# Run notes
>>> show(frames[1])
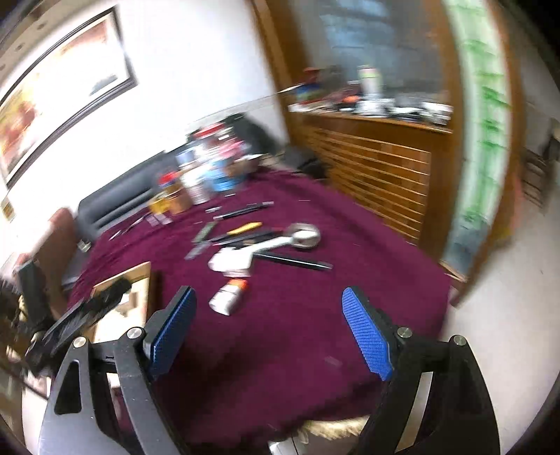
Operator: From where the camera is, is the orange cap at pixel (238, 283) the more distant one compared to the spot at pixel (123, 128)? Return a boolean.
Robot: False
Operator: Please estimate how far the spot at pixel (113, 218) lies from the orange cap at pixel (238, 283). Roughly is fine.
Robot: ~1.62 meters.
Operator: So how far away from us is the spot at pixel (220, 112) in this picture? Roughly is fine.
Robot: ~1.67 meters.
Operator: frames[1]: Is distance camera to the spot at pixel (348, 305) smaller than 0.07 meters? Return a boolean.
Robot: False
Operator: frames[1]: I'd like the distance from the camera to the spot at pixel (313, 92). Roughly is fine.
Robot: ~1.17 meters.
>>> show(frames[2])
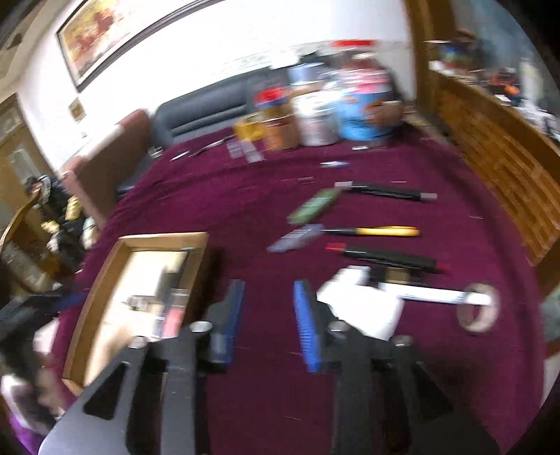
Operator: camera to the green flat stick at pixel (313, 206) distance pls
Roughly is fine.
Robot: ~0.31 meters.
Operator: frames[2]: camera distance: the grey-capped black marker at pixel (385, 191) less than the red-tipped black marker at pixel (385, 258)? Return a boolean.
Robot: False
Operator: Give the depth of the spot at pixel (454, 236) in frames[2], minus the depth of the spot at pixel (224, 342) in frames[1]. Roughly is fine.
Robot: -0.08 meters.
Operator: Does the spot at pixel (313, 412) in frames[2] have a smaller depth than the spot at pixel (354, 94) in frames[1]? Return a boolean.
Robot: True
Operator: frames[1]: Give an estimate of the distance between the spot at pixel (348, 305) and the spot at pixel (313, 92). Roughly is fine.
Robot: ~1.44 meters.
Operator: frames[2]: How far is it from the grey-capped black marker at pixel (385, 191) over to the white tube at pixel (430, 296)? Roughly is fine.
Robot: ~0.17 meters.
